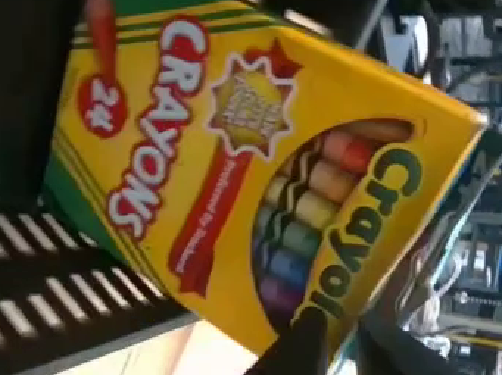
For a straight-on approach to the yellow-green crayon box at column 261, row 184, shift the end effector 2 centimeters left and 3 centimeters up.
